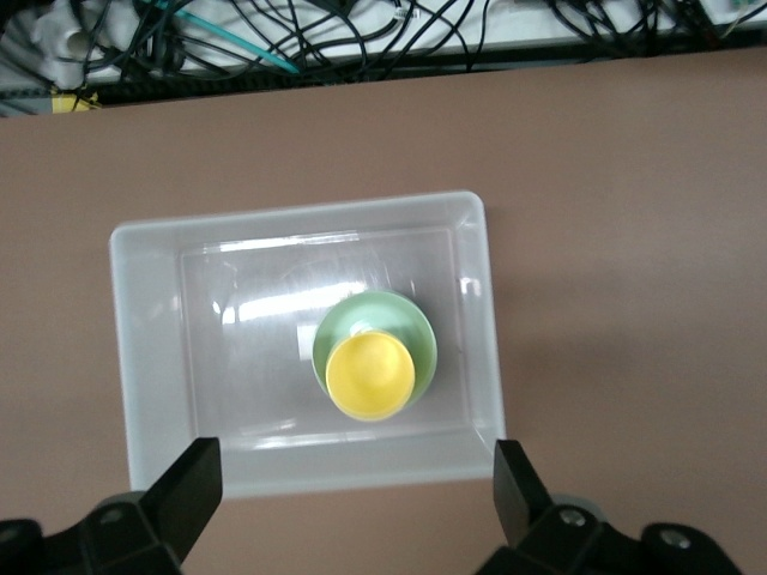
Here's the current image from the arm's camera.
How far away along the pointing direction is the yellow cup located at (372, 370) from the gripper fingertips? Looks like 0.230 metres.
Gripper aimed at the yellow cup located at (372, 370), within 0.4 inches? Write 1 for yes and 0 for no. 0
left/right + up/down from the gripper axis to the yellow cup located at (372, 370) Move 0.003 metres left and 0.024 metres down.
